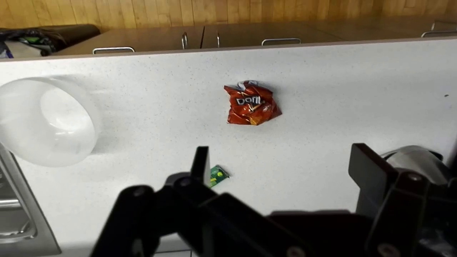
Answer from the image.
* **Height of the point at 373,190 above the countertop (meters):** 0.482
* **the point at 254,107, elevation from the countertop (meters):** 0.047
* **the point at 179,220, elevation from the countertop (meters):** 0.497
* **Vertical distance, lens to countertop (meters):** 0.578
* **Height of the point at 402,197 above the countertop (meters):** 0.512
